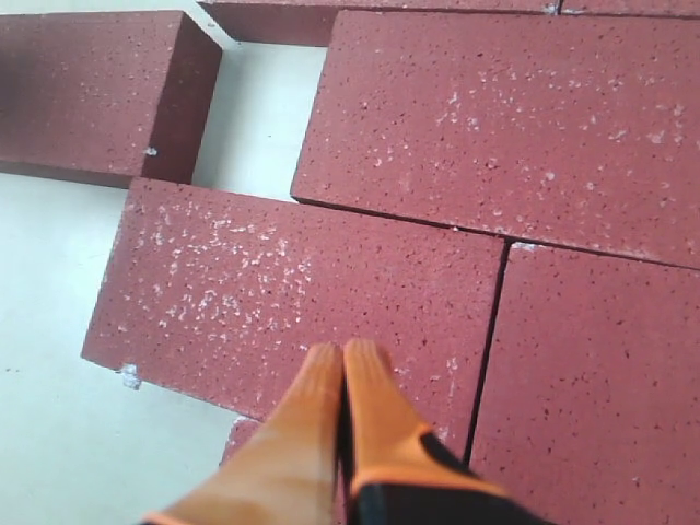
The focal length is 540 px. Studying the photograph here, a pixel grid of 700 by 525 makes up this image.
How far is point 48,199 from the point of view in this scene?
1.486ft

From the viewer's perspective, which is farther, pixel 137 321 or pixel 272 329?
pixel 137 321

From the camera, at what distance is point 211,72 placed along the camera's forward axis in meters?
0.405

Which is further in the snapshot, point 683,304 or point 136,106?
point 136,106

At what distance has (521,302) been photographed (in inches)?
10.05

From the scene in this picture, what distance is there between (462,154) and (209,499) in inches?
9.55

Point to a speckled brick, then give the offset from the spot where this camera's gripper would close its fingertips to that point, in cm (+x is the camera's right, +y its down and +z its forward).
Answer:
(275, 284), offset (-4.1, -0.6, 18.4)

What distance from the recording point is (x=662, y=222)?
0.795 feet

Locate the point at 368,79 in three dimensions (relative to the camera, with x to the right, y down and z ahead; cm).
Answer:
(1.1, -9.2, 31.0)

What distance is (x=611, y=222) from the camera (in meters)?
0.250

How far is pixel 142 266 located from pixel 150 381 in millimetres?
70

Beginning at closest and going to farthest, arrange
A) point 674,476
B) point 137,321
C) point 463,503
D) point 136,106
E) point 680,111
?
point 463,503, point 674,476, point 680,111, point 137,321, point 136,106

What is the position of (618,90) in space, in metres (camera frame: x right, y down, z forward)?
(0.129, -0.071, 0.260)

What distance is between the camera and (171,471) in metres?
0.359

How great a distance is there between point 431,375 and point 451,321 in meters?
0.028

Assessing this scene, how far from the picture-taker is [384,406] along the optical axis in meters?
0.089

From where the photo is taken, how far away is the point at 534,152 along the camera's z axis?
268 millimetres

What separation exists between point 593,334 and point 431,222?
0.303ft
